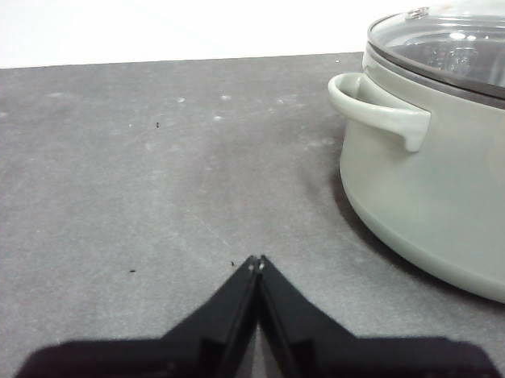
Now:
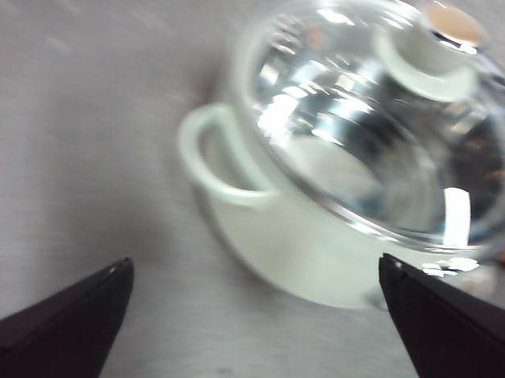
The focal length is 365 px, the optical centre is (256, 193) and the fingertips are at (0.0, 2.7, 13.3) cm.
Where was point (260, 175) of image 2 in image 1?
[408, 106]
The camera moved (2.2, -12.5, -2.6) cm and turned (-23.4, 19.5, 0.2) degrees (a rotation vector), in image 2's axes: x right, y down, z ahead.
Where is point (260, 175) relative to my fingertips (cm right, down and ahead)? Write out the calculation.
In image 1: (408, 106)
Lens distortion: small
With the camera's turn undone = (408, 106) rotated by (23.4, -19.5, -0.2) degrees = (290, -64)
Shift in y = -64 − 175 = -239 px
Pixels from centre = -64 − 193 = -257 px
Depth = (focal length × move down − pixels from centre × move ahead) / shift = (365 × (-12.5) − (-257) × (-2.6)) / (-239) = (-4562.5 − 668.2) / (-239) = -5230.7 / (-239) = 21.9 cm
Right of the camera = (x − centre x) × depth / focal length = (260 − 256) × 21.9 / 365 = 0.2 cm
Down from the camera = (y − centre y) × depth / focal length = (175 − 193) × 21.9 / 365 = -1.1 cm
From the fingertips = (right, down, depth) − fingertips = (0.2, -1.1, 21.9) − (0.0, 2.7, 13.3) = (0.2, -3.8, 8.6) cm
Between the fingers? no
